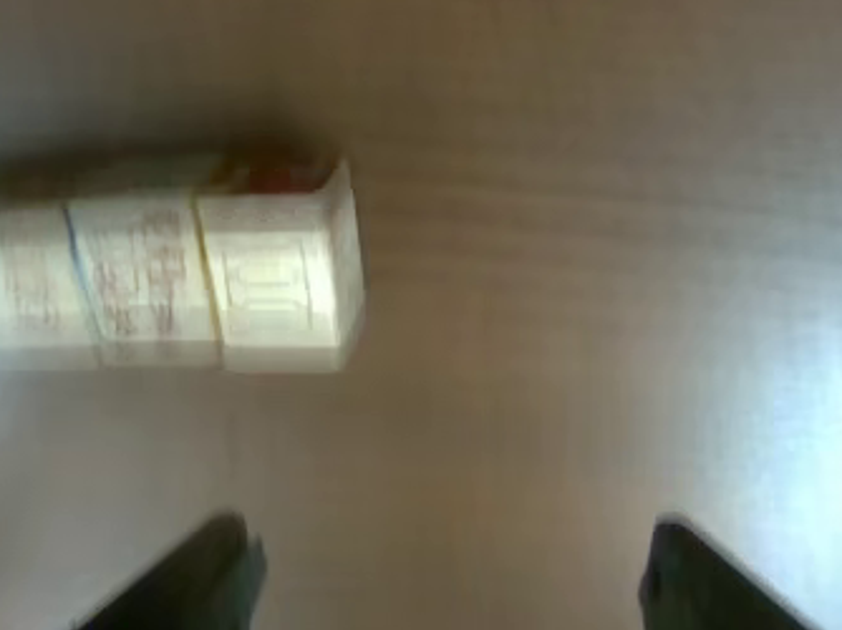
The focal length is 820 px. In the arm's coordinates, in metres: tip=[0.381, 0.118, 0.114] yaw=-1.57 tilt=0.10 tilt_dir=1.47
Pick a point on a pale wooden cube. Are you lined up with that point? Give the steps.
Pale wooden cube: pixel (281, 235)
Going straight down, the gripper lands at: (493, 197)
Offset right in the image ~ -0.045 m
Offset up in the image ~ 0.000 m
Image right, in the arm's axes = (cos(yaw), sin(yaw)) = (cos(-1.57), sin(-1.57)) = (0.001, -1.000)
Image up, in the arm's axes = (-sin(yaw), cos(yaw)) = (1.000, 0.001)
Move = offset right * image right + offset up * image up = -0.045 * (0.001, -1.000) + 0.000 * (1.000, 0.001) = (0.000, 0.045) m
Goal = tip + move = (0.381, 0.118) + (0.000, 0.045) = (0.381, 0.163) m
Distance to move = sqrt(0.000**2 + 0.045**2) = 0.045 m
Lined up (within 0.02 m)? 0.045 >= 0.02, so no
